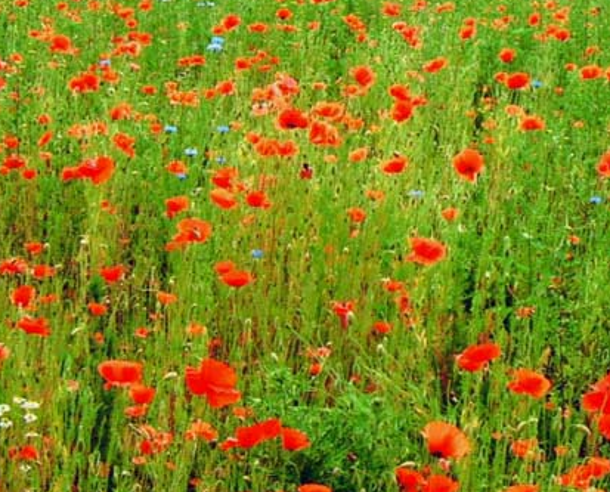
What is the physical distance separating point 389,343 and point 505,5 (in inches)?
176

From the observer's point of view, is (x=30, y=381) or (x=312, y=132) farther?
(x=312, y=132)

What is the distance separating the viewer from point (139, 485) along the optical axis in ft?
7.26

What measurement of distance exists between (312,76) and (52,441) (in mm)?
3216

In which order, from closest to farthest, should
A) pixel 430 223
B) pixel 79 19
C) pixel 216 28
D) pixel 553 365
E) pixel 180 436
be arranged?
pixel 180 436, pixel 553 365, pixel 430 223, pixel 216 28, pixel 79 19

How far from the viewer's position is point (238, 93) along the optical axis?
15.7ft

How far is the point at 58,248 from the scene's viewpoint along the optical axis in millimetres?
3628

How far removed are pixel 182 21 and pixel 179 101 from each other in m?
2.32

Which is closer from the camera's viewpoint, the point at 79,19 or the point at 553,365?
the point at 553,365

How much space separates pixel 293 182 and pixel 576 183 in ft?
3.04

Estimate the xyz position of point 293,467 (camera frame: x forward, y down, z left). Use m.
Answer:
(2.23, 0.43, 0.02)

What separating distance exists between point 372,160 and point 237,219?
2.67ft

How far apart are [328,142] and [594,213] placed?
1.00 m

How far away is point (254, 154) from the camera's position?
3.84m

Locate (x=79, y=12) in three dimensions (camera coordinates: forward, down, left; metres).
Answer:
(6.39, -1.32, 1.28)

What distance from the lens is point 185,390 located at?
2.60 m

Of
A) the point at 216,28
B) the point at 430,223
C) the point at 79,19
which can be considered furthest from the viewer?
the point at 79,19

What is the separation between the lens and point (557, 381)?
2.76m

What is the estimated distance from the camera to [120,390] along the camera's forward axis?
2613 mm

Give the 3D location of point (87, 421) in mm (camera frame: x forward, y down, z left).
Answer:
(2406, 369, 456)

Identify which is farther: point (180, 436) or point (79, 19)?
point (79, 19)

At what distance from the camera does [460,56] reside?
5697mm

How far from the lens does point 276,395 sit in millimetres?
2273
